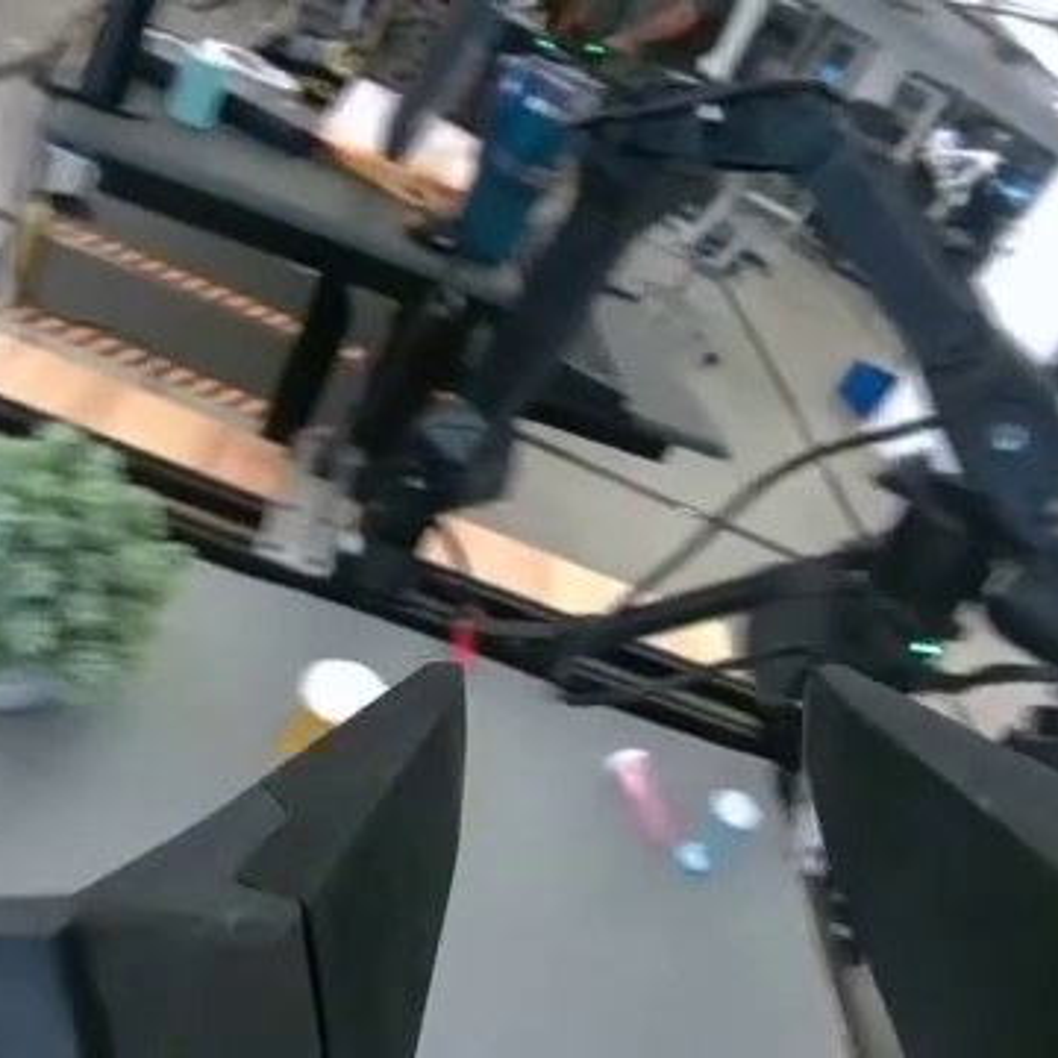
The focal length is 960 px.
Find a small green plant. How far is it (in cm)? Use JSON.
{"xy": [24, 562], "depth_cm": 42.5}
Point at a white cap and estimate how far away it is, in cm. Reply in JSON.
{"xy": [345, 680], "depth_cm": 54.5}
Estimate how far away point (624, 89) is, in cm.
48.7
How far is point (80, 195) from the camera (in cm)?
85.0
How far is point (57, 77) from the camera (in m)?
0.825
